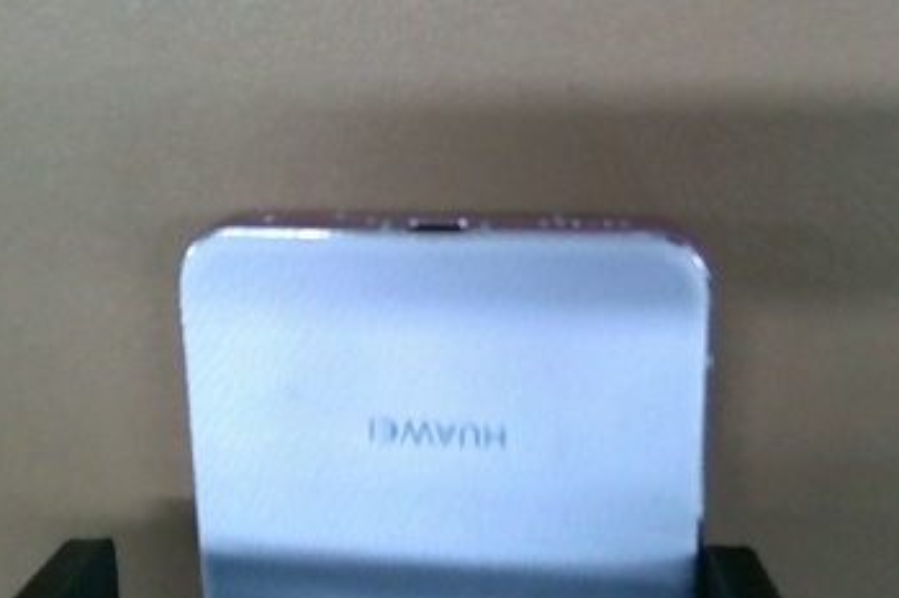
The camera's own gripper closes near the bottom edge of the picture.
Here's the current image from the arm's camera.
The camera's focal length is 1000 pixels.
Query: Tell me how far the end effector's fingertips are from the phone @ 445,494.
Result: 3.2 centimeters.
